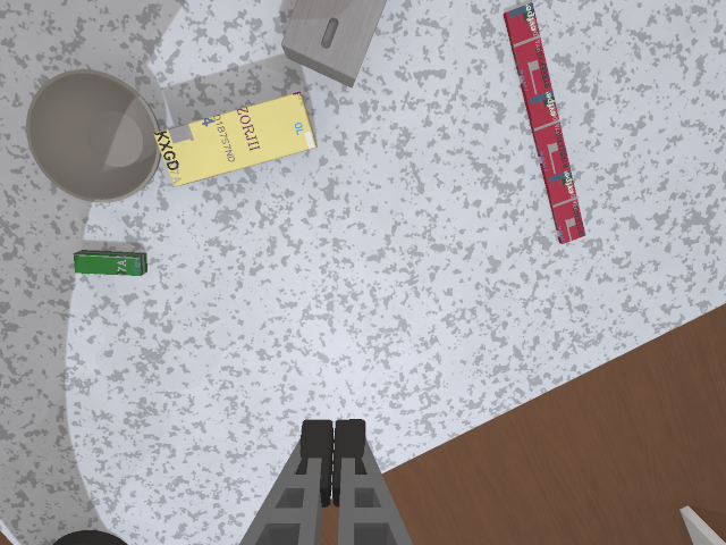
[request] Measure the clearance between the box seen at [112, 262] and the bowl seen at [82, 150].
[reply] around 5 centimeters
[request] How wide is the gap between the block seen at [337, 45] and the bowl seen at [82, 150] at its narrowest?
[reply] around 10 centimeters
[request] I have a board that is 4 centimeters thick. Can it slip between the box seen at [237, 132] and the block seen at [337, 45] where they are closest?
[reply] no
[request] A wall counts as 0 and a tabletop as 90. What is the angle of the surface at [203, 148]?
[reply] around 90°
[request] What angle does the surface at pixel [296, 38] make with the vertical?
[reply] around 90°
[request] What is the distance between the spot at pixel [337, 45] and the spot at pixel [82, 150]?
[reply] around 21 centimeters
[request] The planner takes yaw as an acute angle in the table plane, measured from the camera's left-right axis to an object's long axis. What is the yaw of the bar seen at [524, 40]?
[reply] around 70°
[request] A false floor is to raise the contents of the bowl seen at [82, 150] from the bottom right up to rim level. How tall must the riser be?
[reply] around 3 centimeters
